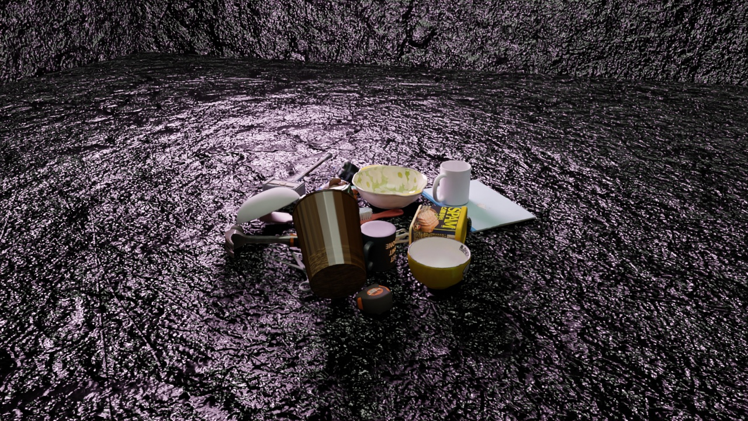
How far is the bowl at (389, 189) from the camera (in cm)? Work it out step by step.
Opposite edges: (352, 180), (426, 186)
Real size ≈ 18.6 cm
Apparent size = √((426 − 352)² + (186 − 180)²) = 74 px
Focal length ≈ 540 px
Depth = focal length × real size / apparent size = 540 × 18.6 / 74 = 135.7 cm
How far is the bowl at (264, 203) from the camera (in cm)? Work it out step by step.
Opposite edges: (236, 221), (298, 194)
Real size ≈ 15.1 cm
Apparent size = √((298 − 236)² + (221 − 194)²) = 68 px
Depth = focal length × real size / apparent size = 540 × 15.1 / 68 = 119.9 cm
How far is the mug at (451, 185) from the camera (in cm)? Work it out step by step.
Opposite edges: (451, 160), (451, 206)
Real size ≈ 11.3 cm
Apparent size = 206 − 160 = 46 px
Depth = focal length × real size / apparent size = 540 × 11.3 / 46 = 132.7 cm
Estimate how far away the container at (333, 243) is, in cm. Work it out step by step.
Opposite edges: (322, 190), (337, 298)
Real size ≈ 20.1 cm
Apparent size = √((337 − 322)² + (298 − 190)²) = 109 px
Depth = focal length × real size / apparent size = 540 × 20.1 / 109 = 99.6 cm
